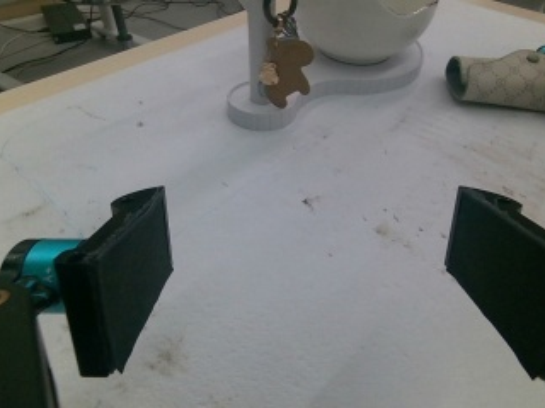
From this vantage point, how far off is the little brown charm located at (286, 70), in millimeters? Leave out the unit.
280
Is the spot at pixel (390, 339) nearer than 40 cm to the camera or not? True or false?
True.
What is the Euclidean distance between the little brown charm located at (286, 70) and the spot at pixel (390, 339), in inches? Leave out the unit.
7.9
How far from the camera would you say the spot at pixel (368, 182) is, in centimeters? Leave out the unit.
26.2
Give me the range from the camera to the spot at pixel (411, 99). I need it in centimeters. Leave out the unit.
34.9
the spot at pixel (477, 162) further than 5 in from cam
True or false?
True.
